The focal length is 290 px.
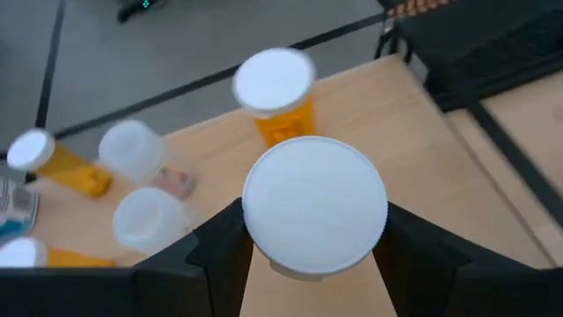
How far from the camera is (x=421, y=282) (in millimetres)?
69

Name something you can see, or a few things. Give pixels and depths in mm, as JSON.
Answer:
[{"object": "white cap", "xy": [314, 207], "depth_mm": 87}]

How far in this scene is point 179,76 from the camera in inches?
66.91

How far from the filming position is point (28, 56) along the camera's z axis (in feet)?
6.845

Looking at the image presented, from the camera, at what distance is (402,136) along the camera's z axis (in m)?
0.198

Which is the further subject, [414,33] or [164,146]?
[414,33]

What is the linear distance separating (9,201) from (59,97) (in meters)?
2.082

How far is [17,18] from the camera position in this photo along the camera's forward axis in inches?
93.18

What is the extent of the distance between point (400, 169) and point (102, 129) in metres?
1.814

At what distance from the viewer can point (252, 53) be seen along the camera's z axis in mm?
1677

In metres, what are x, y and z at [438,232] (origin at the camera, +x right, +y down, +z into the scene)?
(0.040, 0.018, 0.073)

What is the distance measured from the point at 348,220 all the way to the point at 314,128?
0.412 feet

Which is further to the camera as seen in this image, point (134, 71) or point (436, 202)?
point (134, 71)

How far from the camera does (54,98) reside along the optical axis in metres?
1.817

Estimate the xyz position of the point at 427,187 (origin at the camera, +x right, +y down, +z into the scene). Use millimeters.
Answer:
(90, 16, 178)

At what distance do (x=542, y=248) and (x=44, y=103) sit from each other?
2.396 meters

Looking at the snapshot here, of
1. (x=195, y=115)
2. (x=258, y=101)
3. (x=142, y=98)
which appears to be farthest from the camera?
(x=142, y=98)

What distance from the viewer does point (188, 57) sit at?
1.762 m
